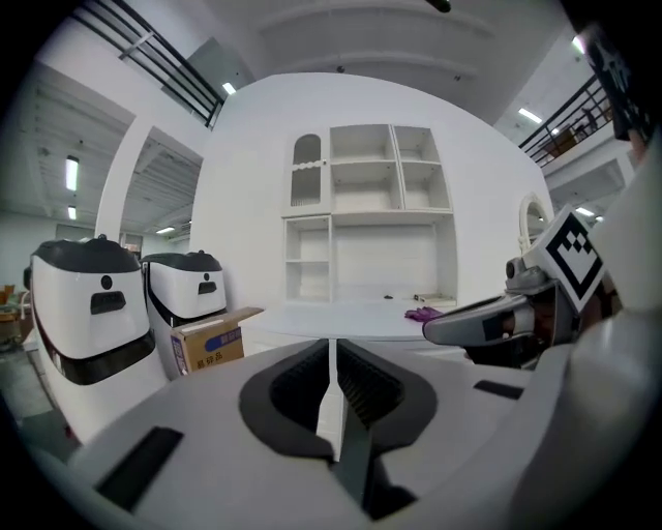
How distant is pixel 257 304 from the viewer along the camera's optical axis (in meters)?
1.16

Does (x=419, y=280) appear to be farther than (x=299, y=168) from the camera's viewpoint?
Yes

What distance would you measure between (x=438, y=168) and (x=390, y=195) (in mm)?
353

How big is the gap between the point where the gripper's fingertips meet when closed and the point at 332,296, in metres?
0.73

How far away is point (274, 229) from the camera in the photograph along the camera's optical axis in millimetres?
1140

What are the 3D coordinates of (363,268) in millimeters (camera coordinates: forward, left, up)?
(1027, -217, -28)

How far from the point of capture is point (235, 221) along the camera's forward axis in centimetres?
122.1

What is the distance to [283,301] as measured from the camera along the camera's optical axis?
0.86m

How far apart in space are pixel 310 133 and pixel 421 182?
2.755ft

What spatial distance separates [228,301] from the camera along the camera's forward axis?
121.6 centimetres

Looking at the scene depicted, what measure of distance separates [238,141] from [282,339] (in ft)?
6.37

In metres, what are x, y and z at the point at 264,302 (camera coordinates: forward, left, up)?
(1.144, 0.520, -0.299)

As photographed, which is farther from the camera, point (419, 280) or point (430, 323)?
point (419, 280)

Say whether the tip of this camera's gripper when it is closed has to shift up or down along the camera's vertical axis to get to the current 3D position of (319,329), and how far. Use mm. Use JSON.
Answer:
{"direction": "down", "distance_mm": 161}

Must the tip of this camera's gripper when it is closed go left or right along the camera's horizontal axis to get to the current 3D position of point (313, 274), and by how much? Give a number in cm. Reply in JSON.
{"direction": "left", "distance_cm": 12.8}

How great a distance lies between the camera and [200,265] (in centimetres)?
84.8

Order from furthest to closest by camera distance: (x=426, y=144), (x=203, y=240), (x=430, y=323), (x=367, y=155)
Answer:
(x=203, y=240) > (x=367, y=155) > (x=426, y=144) > (x=430, y=323)

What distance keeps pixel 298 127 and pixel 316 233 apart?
103.8 centimetres

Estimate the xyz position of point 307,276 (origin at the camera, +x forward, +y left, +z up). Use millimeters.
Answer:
(1095, 165, -88)

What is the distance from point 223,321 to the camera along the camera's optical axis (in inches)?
28.39

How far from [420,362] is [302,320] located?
570 millimetres

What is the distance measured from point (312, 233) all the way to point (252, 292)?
672mm

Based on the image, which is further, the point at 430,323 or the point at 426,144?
the point at 426,144

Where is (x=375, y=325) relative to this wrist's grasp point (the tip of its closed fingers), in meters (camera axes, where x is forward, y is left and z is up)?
(0.408, -0.150, -0.162)

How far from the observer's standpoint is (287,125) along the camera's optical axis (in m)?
1.16

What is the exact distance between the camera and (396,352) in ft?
0.27

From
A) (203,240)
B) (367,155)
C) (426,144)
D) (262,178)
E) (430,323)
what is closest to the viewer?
(430,323)
